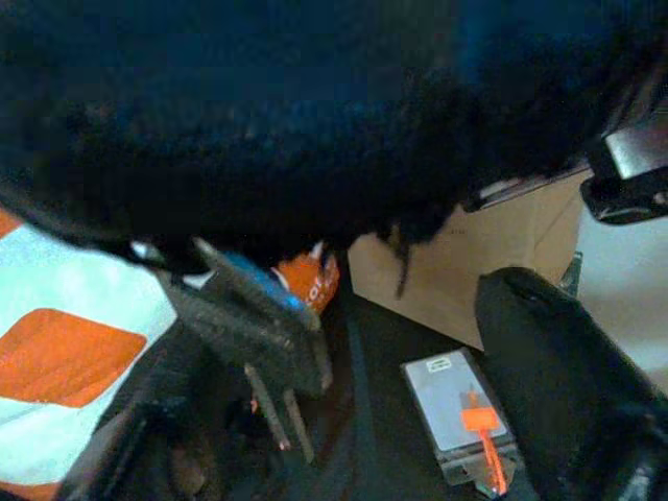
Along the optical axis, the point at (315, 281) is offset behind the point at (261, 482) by 8.0 cm.
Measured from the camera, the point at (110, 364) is 24.5 cm away.
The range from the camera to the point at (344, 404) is 35.7 cm.
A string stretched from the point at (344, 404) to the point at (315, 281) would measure 11.3 cm.
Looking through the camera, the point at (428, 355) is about 38.1 cm away.
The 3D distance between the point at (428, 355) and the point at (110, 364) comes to 25.6 cm.
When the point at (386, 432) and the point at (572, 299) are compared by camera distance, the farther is the point at (386, 432).
